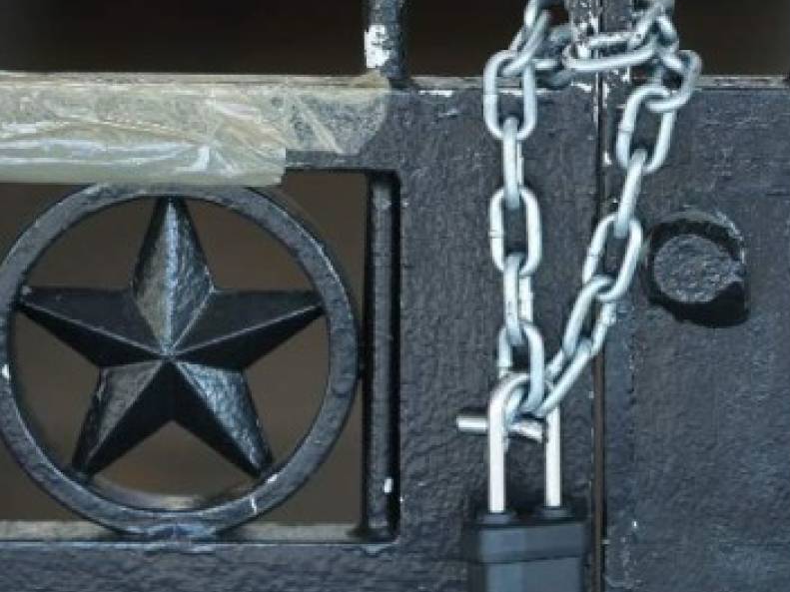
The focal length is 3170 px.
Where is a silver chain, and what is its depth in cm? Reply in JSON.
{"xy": [637, 158], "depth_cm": 131.3}
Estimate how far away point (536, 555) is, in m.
1.32
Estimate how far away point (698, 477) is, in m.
1.39
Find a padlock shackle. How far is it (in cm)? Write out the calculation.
Position in the image: (499, 438)
Endpoints: (492, 511), (508, 374)
Size in the image = √((508 - 492)² + (511 - 374)²) = 138 px
Physical size ≈ 5.7 cm
Distance from the camera = focal length × physical size / size in the image = 3170 × 5.7 / 138 = 130.9 cm
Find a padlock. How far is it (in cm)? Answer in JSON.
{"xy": [525, 553], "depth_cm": 132.2}
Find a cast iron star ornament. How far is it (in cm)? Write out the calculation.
Position in the image: (170, 347)
Endpoints: (19, 303), (247, 366)
Size in the image = √((247 - 19)² + (366 - 303)²) = 237 px
Physical size ≈ 10.4 cm
Distance from the camera = focal length × physical size / size in the image = 3170 × 10.4 / 237 = 139.1 cm
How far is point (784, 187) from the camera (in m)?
1.37
